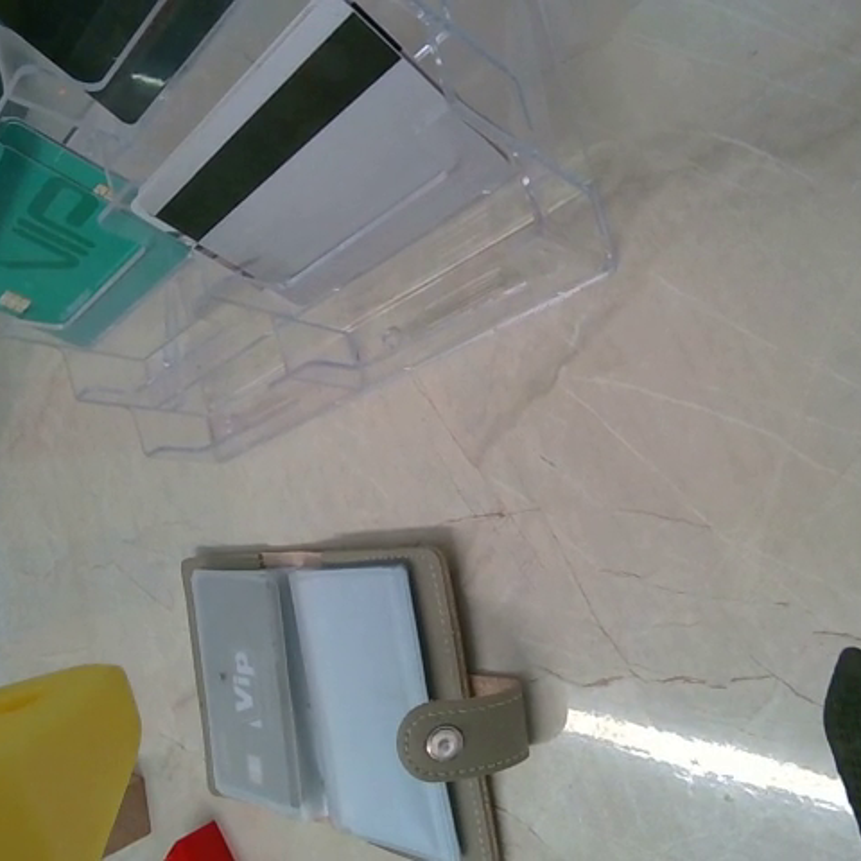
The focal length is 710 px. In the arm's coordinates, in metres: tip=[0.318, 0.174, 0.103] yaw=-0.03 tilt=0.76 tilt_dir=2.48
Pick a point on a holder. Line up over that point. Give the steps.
Holder: at (357, 718)
Spot straight below the gripper: (727, 566)
Error right in the picture ≈ -0.122 m
Error up in the picture ≈ -0.068 m
Picture right, in the arm's axes = (cos(yaw), sin(yaw)) = (cos(-0.03), sin(-0.03)) = (1.000, -0.030)
Picture up, in the arm's axes = (-sin(yaw), cos(yaw)) = (0.030, 1.000)
Move = error right × picture right + error up × picture up = -0.122 × (1.000, -0.030) + (-0.068) × (0.030, 1.000) = (-0.124, -0.064) m
Goal = tip + move = (0.318, 0.174) + (-0.124, -0.064) = (0.194, 0.110) m
Length of the move = √((-0.124)² + (-0.064)²) = 0.140 m
Already lined up (within 0.02 m)? 0.140 ≥ 0.02, so no
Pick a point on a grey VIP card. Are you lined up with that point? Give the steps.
Grey VIP card: at (241, 691)
Spot straight below the gripper: (727, 566)
Error right in the picture ≈ -0.189 m
Error up in the picture ≈ -0.075 m
Picture right, in the arm's axes = (cos(yaw), sin(yaw)) = (cos(-0.03), sin(-0.03)) = (1.000, -0.030)
Picture up, in the arm's axes = (-sin(yaw), cos(yaw)) = (0.030, 1.000)
Move = error right × picture right + error up × picture up = -0.189 × (1.000, -0.030) + (-0.075) × (0.030, 1.000) = (-0.191, -0.069) m
Goal = tip + move = (0.318, 0.174) + (-0.191, -0.069) = (0.127, 0.105) m
Length of the move = √((-0.191)² + (-0.069)²) = 0.203 m
Lined up (within 0.02 m)? 0.203 ≥ 0.02, so no
